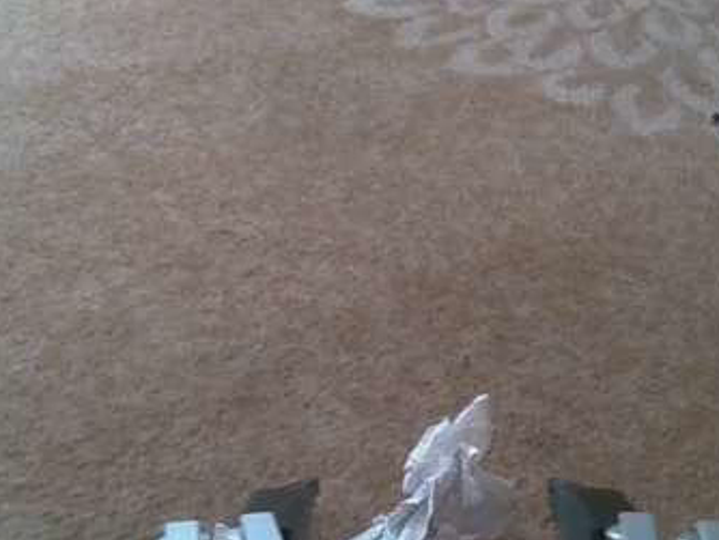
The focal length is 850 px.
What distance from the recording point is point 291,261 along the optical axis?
312mm

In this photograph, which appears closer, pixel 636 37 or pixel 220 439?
pixel 220 439

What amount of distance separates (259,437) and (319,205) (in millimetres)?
120

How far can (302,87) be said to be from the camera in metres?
0.415

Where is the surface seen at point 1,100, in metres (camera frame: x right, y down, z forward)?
(-0.158, -0.075, 0.382)

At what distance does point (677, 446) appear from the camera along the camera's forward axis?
0.257 metres

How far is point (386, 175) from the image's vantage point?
1.186 ft

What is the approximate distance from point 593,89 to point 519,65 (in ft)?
0.135

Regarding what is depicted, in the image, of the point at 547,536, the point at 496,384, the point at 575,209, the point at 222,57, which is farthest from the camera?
the point at 222,57

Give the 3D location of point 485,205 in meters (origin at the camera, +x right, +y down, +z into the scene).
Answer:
(0.053, -0.027, 0.350)

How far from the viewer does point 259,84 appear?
41.3 centimetres

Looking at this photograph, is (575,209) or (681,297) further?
(575,209)

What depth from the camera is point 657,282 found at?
31.9cm

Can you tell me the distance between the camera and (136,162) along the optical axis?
1.160 ft

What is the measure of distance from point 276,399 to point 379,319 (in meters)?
0.050

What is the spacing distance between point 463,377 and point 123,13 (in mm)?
301

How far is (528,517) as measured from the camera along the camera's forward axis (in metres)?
0.231

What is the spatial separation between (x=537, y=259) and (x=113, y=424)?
0.551ft

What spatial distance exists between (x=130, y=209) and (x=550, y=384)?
0.171 meters

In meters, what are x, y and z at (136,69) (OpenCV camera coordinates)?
(-0.106, -0.096, 0.414)

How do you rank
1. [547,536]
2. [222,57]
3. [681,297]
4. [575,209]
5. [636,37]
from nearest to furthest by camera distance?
[547,536], [681,297], [575,209], [222,57], [636,37]

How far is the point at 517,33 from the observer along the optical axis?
1.585 feet

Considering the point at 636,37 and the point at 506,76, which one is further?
the point at 636,37
